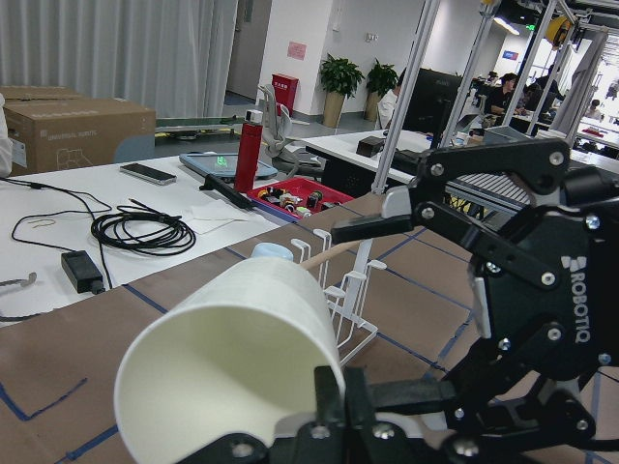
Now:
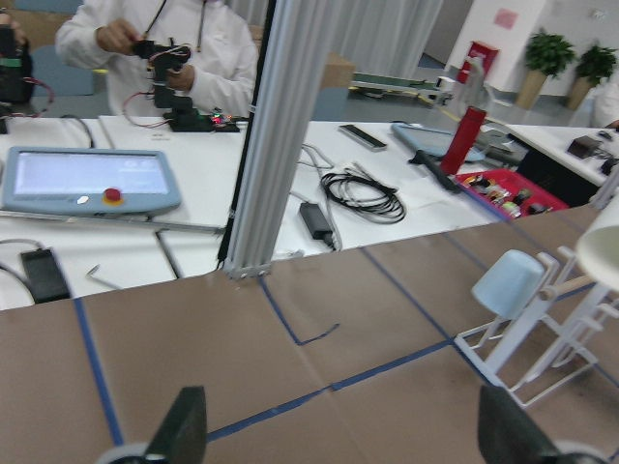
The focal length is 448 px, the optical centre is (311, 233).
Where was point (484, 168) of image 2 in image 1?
[278, 180]
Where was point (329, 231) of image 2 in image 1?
[97, 277]
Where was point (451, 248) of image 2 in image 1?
[234, 261]
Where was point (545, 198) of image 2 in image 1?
[336, 195]
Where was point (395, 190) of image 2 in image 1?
[179, 218]
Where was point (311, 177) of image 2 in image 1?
[83, 224]
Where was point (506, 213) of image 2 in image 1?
[300, 215]
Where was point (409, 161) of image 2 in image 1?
[201, 188]
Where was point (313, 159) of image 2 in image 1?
[87, 204]
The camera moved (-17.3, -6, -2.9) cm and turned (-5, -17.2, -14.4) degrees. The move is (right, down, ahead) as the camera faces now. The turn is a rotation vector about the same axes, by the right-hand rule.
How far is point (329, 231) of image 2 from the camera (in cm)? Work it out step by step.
Same point in image 1: (97, 277)
Lens distortion: small
Without the rotation = (97, 277) rotated by (5, 17.2, 14.4) degrees = (245, 202)
Parallax in x = 245 - 329 = -84 px
Pixels from centre = 245 - 311 = -66 px
Depth = (focal length * move right - pixels from centre * move ahead) / parallax = (448 * (-17.3) - (-66) * (-2.9)) / (-84) = (-7750.4 - 191.4) / (-84) = -7941.8 / (-84) = 94.5 cm
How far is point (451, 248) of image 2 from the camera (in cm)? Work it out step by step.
Same point in image 1: (234, 261)
Lens distortion: small
Without the rotation = (234, 261) rotated by (5, 17.2, 14.4) degrees = (369, 219)
Parallax in x = 369 - 451 = -82 px
Pixels from centre = 369 - 311 = 58 px
Depth = (focal length * move right - pixels from centre * move ahead) / parallax = (448 * (-17.3) - 58 * (-2.9)) / (-82) = (-7750.4 - (-168.2)) / (-82) = -7582.2 / (-82) = 92.5 cm
